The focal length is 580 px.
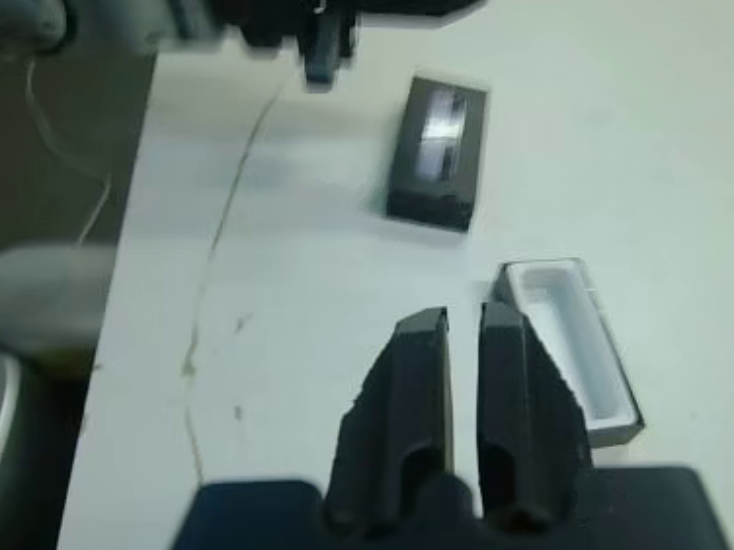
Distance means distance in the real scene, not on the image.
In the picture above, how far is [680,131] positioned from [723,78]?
3.87 inches

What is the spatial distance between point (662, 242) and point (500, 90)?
0.162m

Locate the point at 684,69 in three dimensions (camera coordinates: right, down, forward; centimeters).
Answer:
(26.0, -17.1, 46.4)

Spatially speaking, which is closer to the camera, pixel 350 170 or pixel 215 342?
pixel 215 342

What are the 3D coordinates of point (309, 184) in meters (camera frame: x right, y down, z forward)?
(-0.032, -0.051, 0.352)

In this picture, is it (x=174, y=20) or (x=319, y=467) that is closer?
(x=319, y=467)

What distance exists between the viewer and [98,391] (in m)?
0.264

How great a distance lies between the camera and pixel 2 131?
4.035ft

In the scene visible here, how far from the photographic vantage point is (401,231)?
336mm

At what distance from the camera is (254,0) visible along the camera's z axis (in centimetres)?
30.7

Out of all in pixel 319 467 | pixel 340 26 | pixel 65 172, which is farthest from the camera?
pixel 65 172

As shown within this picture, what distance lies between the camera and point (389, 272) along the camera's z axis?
0.318 m

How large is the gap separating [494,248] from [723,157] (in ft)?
0.682

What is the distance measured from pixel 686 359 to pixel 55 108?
1.306 m

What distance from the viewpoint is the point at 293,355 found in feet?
0.932

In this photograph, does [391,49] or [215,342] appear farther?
[391,49]

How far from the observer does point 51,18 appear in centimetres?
30.8

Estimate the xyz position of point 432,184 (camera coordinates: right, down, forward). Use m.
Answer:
(0.037, -0.050, 0.327)

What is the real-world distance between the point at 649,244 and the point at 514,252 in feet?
0.291

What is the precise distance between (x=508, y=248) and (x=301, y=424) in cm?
15.5

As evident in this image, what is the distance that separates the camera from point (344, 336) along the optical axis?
0.292 meters

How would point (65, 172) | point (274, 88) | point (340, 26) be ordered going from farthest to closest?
point (65, 172)
point (274, 88)
point (340, 26)

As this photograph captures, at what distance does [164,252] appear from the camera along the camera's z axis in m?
0.316
